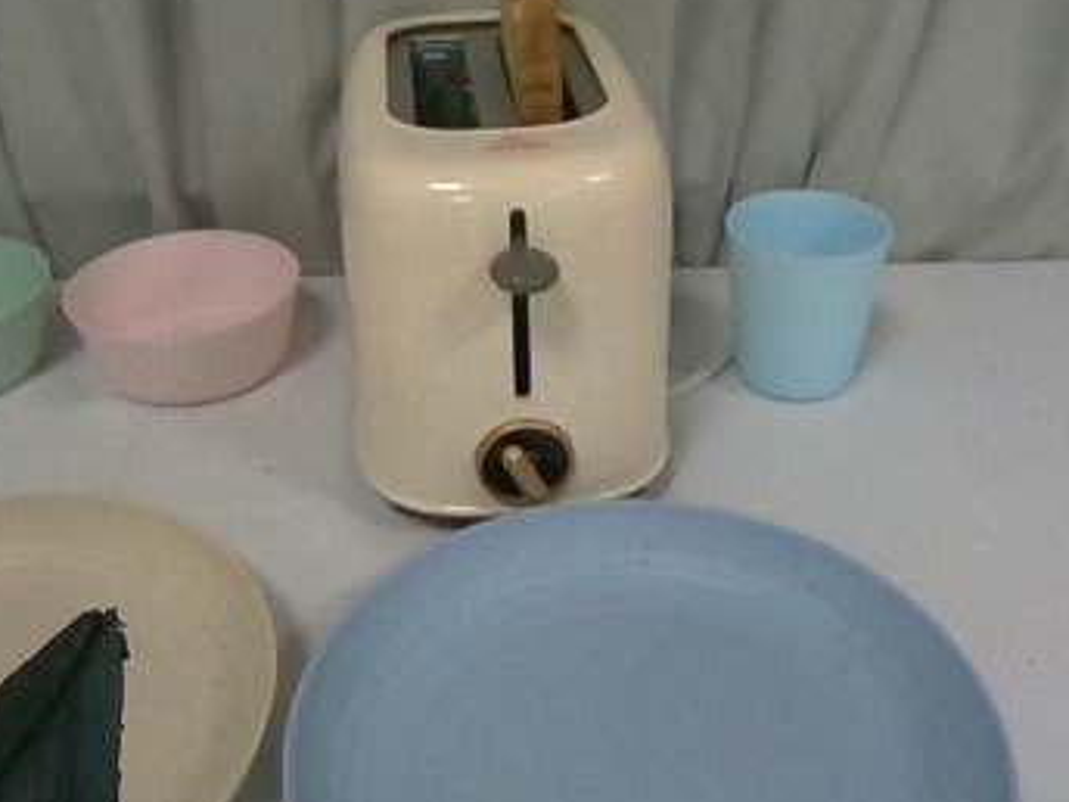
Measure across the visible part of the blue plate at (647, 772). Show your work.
Real size ≈ 21.9 cm
Edges: (290, 786), (1017, 786)
Apparent size = 1017 - 290 = 727 px
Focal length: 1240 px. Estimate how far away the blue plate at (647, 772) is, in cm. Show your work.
Distance = focal length · real size / apparent size = 1240 · 21.9 / 727 = 37.4 cm
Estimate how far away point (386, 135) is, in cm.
48.1
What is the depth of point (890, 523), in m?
0.526
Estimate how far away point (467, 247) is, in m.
0.454
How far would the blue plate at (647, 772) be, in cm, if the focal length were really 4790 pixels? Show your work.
Distance = focal length · real size / apparent size = 4790 · 21.9 / 727 = 144.3 cm
